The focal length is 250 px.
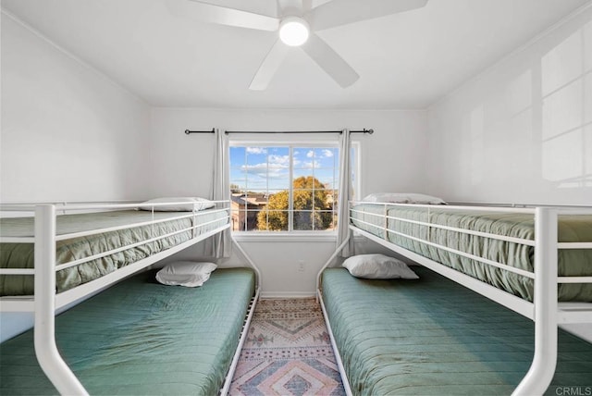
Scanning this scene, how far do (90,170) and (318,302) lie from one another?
2.71 meters

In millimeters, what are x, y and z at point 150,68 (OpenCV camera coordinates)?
(-1305, -1156, 2217)

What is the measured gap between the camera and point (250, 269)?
300cm

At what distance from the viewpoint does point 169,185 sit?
10.4 feet

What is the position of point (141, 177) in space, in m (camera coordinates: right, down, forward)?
(-1.88, -0.25, 3.02)

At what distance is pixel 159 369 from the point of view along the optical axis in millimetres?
1255

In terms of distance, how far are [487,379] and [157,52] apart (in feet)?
9.59

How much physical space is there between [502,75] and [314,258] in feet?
8.46

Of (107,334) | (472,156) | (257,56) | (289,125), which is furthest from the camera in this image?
(289,125)

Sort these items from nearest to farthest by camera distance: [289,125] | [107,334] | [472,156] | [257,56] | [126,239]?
[126,239], [107,334], [257,56], [472,156], [289,125]

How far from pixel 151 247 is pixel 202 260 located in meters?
1.79

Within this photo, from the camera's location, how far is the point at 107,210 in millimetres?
2586

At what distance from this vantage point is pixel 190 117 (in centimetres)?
314

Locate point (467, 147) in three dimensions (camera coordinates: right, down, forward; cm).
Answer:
(176, -52, 254)

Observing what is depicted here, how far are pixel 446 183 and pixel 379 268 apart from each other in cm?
132

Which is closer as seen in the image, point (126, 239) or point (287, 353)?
point (126, 239)

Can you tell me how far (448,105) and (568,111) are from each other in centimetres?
129

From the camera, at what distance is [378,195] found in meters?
2.62

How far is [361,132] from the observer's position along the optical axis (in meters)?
3.15

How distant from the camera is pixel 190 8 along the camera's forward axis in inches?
46.2

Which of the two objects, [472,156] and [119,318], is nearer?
[119,318]

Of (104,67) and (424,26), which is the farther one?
(104,67)

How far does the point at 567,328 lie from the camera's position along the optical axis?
167 centimetres
